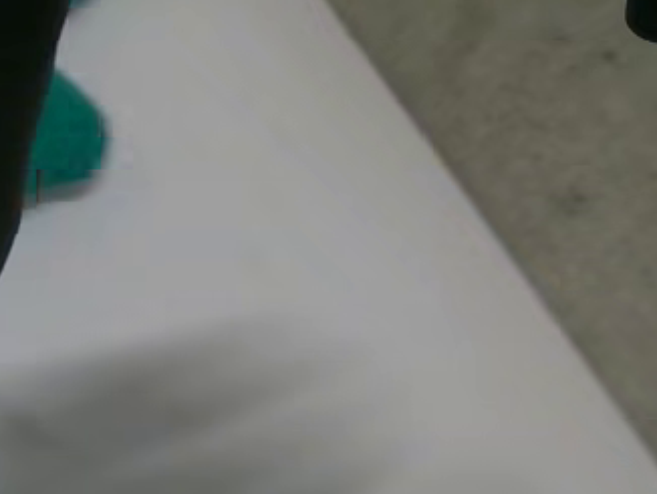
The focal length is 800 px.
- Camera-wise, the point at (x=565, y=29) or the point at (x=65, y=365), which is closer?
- The point at (x=65, y=365) is the nearer one.
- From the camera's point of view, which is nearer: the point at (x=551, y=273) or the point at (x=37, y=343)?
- The point at (x=37, y=343).
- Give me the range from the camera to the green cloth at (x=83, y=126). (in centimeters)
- About 31.5 cm.
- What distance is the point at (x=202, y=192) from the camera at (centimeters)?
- It's roughly 38.8 cm from the lens.
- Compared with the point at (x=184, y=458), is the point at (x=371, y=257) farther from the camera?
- Yep.
